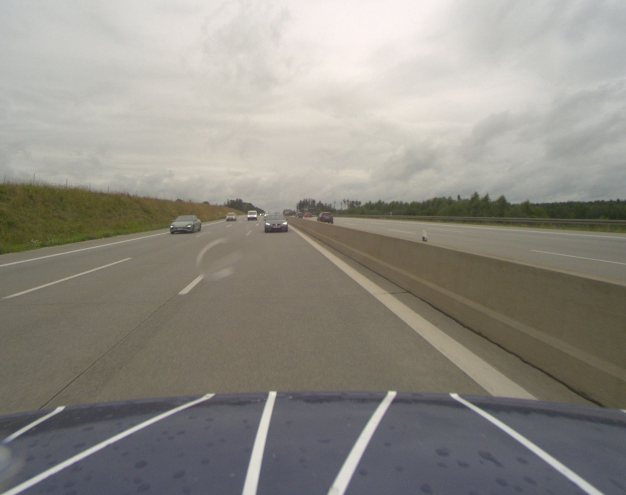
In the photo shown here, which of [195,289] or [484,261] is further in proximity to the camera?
[484,261]

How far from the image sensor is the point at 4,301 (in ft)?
22.1

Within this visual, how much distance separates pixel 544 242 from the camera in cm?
1891

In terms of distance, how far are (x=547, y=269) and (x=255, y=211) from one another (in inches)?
2446

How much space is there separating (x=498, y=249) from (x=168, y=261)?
45.6ft

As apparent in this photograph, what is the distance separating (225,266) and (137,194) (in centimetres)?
4964

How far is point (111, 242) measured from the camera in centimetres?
2135

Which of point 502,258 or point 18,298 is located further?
point 502,258

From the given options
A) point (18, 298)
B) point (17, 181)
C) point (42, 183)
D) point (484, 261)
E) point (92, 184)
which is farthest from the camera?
point (92, 184)

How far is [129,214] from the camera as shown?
41942mm

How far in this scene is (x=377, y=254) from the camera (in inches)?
353

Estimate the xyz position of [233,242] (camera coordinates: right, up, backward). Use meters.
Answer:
(-4.50, 0.30, -19.08)

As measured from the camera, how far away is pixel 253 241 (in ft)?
63.7

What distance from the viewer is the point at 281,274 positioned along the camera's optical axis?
30.7ft

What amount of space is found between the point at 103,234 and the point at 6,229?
645 centimetres

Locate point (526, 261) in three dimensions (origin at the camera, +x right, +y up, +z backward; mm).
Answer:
(7088, -384, -12998)

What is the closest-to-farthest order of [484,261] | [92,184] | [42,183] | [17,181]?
1. [484,261]
2. [17,181]
3. [42,183]
4. [92,184]

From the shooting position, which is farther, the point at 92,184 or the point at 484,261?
the point at 92,184

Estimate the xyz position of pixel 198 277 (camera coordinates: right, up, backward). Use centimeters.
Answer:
(-303, -77, -904)

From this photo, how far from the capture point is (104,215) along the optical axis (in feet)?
115

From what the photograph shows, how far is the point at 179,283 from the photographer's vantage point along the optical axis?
8340mm

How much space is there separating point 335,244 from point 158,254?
7.41 metres

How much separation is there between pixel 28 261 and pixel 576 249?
873 inches
